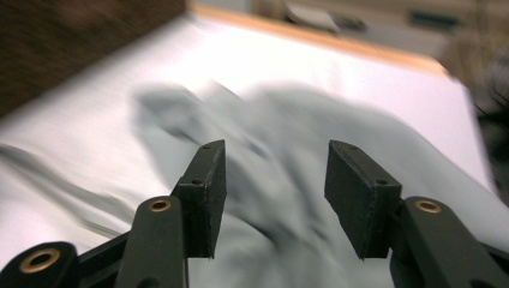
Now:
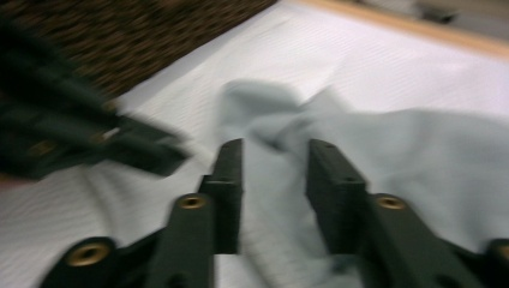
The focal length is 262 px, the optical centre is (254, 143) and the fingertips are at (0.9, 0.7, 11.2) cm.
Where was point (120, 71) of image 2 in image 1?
[28, 79]
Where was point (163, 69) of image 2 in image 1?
[71, 77]
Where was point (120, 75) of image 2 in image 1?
[27, 84]
